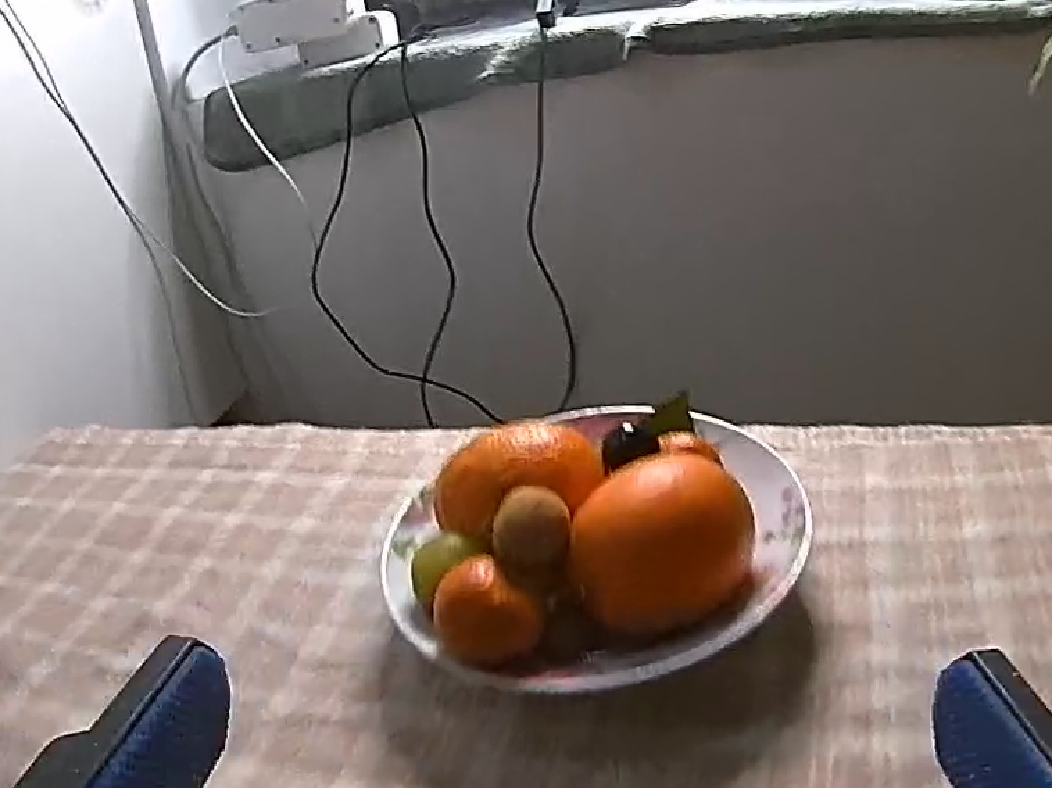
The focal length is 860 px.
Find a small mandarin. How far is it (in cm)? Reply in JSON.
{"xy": [487, 611], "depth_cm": 28.4}
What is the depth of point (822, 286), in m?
0.695
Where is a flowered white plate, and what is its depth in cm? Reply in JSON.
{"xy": [779, 504], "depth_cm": 35.2}
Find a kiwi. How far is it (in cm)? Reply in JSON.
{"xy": [532, 527], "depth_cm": 30.3}
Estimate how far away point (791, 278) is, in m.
0.697
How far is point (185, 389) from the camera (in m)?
0.798
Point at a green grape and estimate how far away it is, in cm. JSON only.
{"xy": [442, 559], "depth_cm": 32.2}
